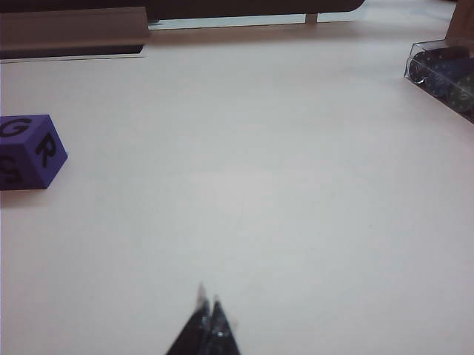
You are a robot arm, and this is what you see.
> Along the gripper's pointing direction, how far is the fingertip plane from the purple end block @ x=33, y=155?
About 19.4 cm.
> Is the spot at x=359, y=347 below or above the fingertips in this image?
Below.
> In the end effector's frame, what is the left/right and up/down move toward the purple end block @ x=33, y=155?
17.5 cm left, then 5.6 cm down.
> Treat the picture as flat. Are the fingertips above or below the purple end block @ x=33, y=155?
Below.
